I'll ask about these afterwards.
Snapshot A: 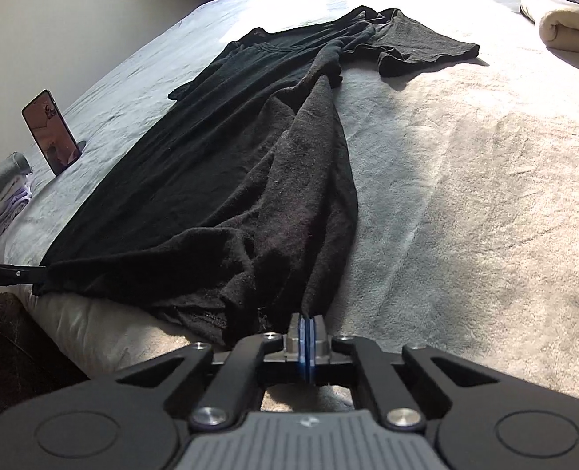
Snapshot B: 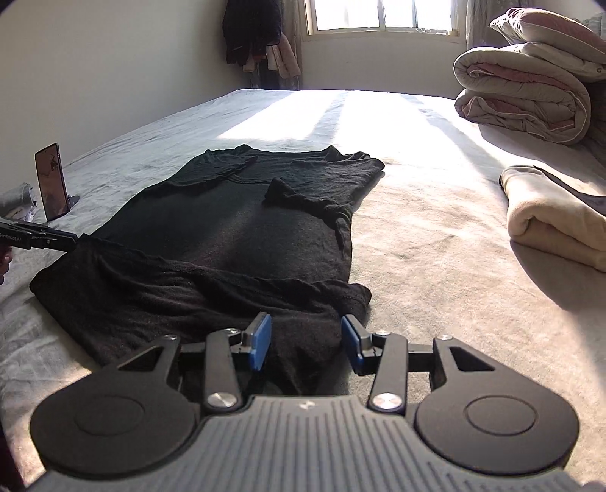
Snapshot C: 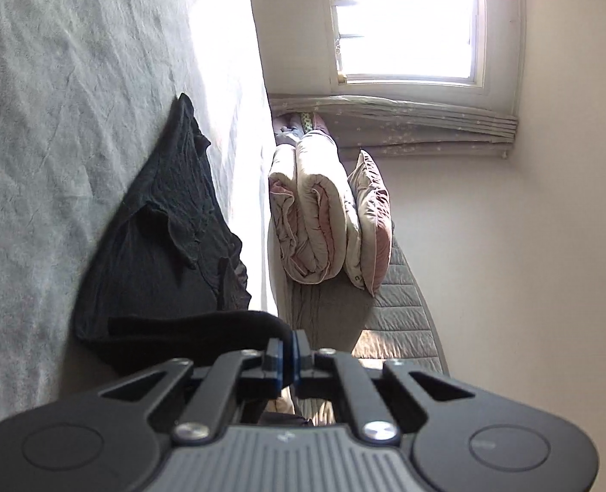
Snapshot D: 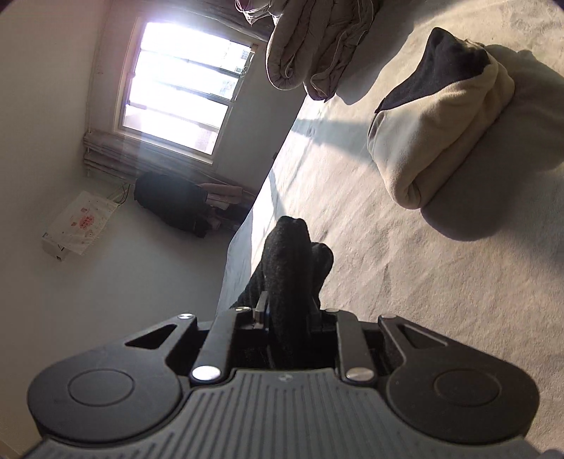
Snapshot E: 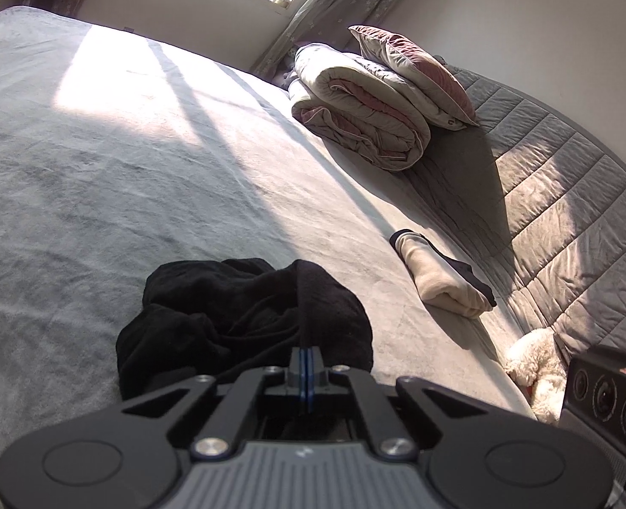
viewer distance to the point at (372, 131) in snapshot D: 33.3 cm.
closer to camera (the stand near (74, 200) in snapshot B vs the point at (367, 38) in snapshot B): The stand near (74, 200) in snapshot B.
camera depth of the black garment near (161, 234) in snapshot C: 26.3 cm.
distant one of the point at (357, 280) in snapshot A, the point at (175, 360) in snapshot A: The point at (357, 280) in snapshot A.
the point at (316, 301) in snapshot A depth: 15.3 cm.
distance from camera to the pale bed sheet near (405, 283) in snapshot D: 24.7 cm.
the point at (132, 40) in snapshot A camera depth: 182.5 cm.
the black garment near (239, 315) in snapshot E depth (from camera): 17.9 cm.
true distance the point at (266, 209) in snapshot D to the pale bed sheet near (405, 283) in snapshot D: 102.8 cm.
